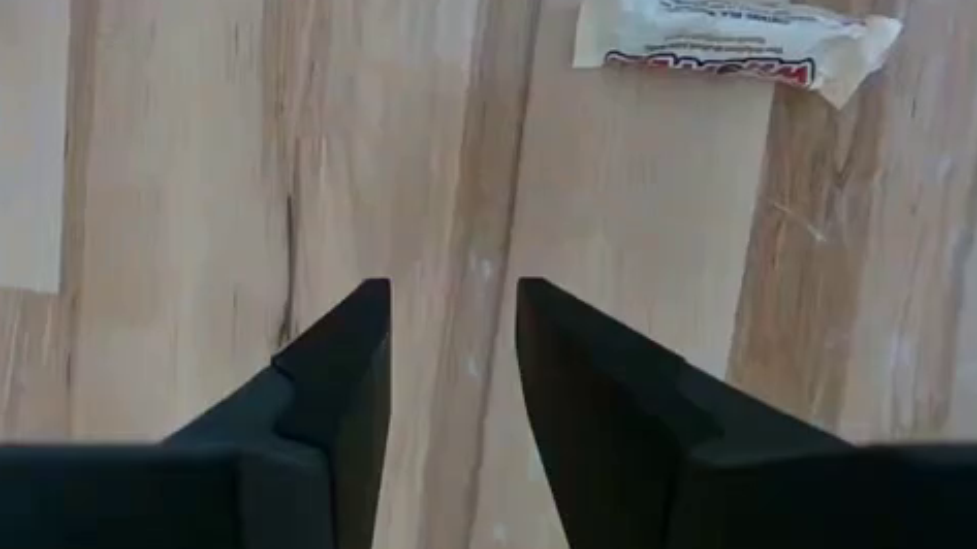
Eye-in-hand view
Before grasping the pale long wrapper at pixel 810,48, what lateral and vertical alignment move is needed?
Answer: 4.3 in to the right; 1.2 in up.
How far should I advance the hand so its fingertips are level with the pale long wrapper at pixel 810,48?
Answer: Approximately 3.9 in.
